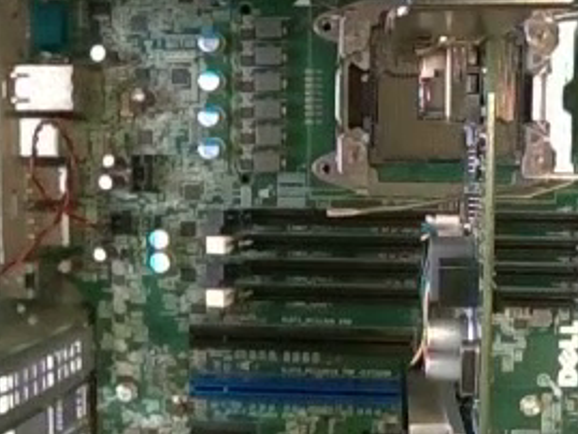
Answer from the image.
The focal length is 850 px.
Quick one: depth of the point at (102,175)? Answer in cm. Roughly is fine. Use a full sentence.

The distance between the camera and the point at (102,175) comes out to 35 centimetres.

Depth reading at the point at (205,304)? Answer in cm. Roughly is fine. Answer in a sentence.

The point at (205,304) appears at a camera distance of 35 centimetres.

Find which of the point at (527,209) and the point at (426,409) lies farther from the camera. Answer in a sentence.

Ranking the point at (527,209) and the point at (426,409) by depth, the farther comes out as the point at (527,209).

